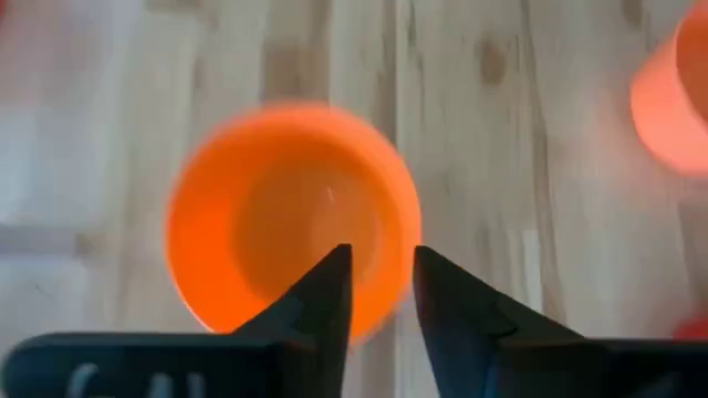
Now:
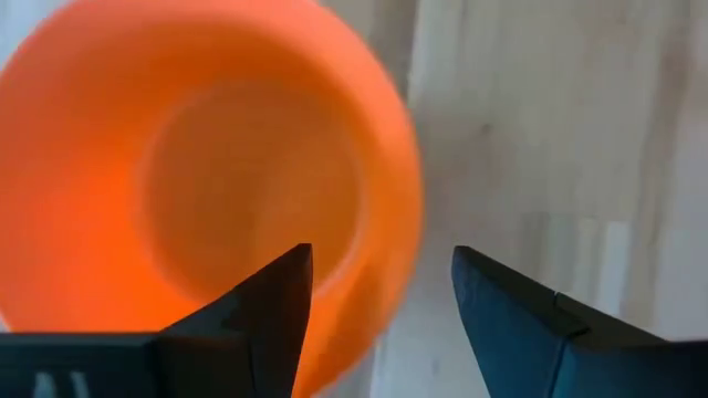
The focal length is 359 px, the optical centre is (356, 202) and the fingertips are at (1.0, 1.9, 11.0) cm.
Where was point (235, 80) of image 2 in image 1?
[295, 158]
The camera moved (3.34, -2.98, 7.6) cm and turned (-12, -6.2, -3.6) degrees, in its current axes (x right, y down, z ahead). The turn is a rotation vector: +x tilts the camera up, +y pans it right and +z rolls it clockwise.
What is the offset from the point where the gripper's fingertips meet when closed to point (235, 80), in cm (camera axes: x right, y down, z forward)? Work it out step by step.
In image 1: (295, 158)
Lens distortion: small
With the camera's turn undone = (295, 158) rotated by (12, 6.2, 3.6) degrees = (338, 77)
Parallax in x = 338 - 235 = 103 px
Pixels from centre = 338 - 356 = -18 px
Depth = (focal length * move right - pixels from centre * move ahead) / parallax = (359 * 3.34 - (-18) * 7.6) / 103 = (1199.06 - (-136.8)) / 103 = 1335.86 / 103 = 13.0 cm
Right of the camera = (x - centre x) * depth / focal length = (235 - 356) * 13.0 / 359 = -4.4 cm
Down from the camera = (y - centre y) * depth / focal length = (80 - 202) * 13.0 / 359 = -4.4 cm
From the fingertips = (right, down, depth) - fingertips = (-4.4, -4.4, 13.0) - (1.0, 1.9, 11.0) = (-5.4, -6.3, 2.0) cm
Would closing now pinch that exact spot? no
